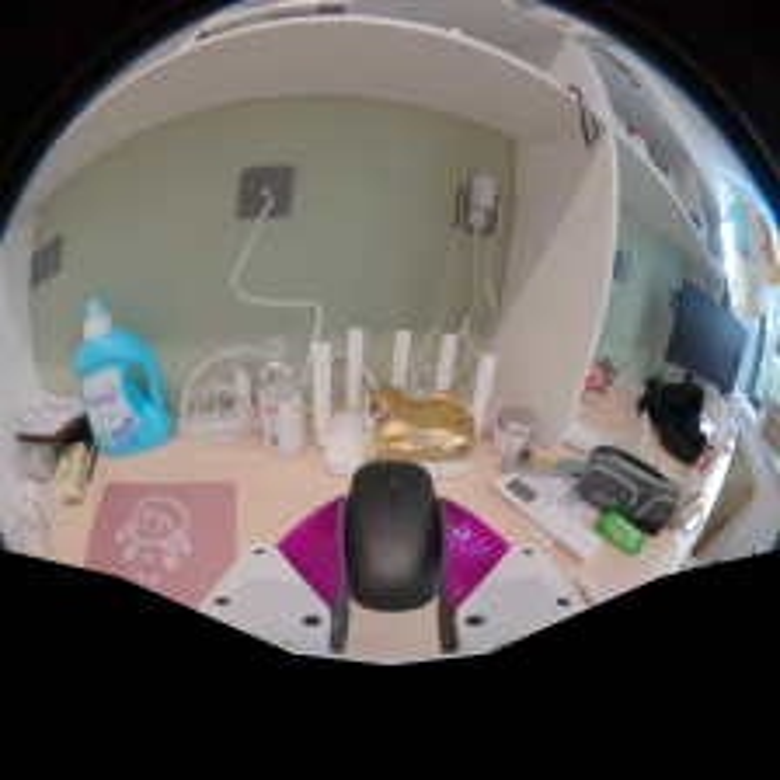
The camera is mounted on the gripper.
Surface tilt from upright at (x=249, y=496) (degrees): 90
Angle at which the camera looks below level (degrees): 28
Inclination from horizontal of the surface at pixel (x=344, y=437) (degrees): 3
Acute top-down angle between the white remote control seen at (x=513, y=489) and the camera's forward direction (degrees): 40
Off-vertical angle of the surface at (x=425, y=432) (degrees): 30
